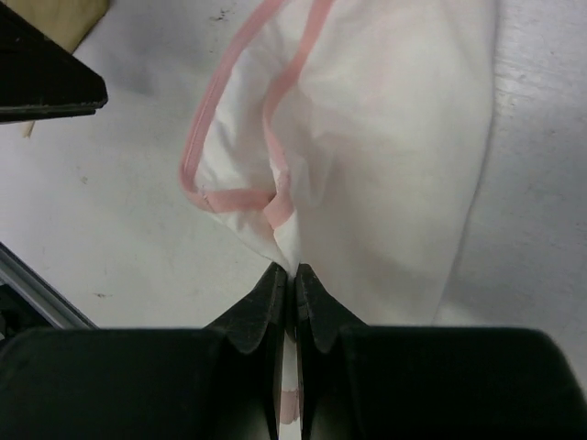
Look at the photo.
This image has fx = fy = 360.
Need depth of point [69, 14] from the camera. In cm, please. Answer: Point [69, 14] sits about 26.8 cm away.
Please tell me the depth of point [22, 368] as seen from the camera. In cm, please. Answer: The depth is 3.1 cm.
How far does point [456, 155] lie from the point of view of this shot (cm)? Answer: 15.5 cm.
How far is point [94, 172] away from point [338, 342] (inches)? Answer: 12.3 in or so.
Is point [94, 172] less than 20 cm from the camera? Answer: Nope
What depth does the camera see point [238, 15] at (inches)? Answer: Point [238, 15] sits about 7.9 in away.
